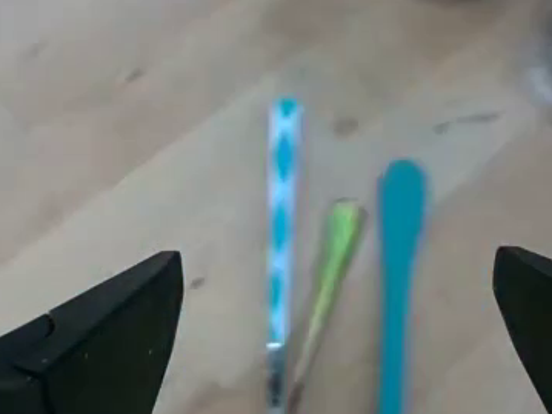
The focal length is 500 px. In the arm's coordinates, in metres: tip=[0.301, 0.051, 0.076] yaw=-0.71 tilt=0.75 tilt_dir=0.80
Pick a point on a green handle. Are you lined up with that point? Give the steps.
Green handle: pixel (328, 267)
Spot straight below the gripper: (304, 315)
Error right in the picture ≈ 0.009 m
Error up in the picture ≈ 0.018 m
Picture right, in the arm's axes = (cos(yaw), sin(yaw)) = (cos(-0.71), sin(-0.71)) = (0.758, -0.652)
Picture up, in the arm's axes = (-sin(yaw), cos(yaw)) = (0.652, 0.758)
Move = error right × picture right + error up × picture up = 0.009 × (0.758, -0.652) + 0.018 × (0.652, 0.758) = (0.019, 0.008) m
Target = tip + move = (0.301, 0.051) + (0.019, 0.008) = (0.320, 0.059) m
Distance to move = √(0.019² + 0.008²) = 0.021 m
Lined up (within 0.02 m)? 0.021 ≥ 0.02, so no
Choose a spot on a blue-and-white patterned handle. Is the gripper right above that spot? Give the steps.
Blue-and-white patterned handle: pixel (282, 202)
Spot straight below the gripper: (304, 315)
Error right in the picture ≈ -0.009 m
Error up in the picture ≈ 0.044 m
Picture right, in the arm's axes = (cos(yaw), sin(yaw)) = (cos(-0.71), sin(-0.71)) = (0.758, -0.652)
Picture up, in the arm's axes = (-sin(yaw), cos(yaw)) = (0.652, 0.758)
Move = error right × picture right + error up × picture up = -0.009 × (0.758, -0.652) + 0.044 × (0.652, 0.758) = (0.022, 0.039) m
Target = tip + move = (0.301, 0.051) + (0.022, 0.039) = (0.323, 0.090) m
Distance to move = √(0.022² + 0.039²) = 0.045 m
Lined up (within 0.02 m)? 0.045 ≥ 0.02, so no
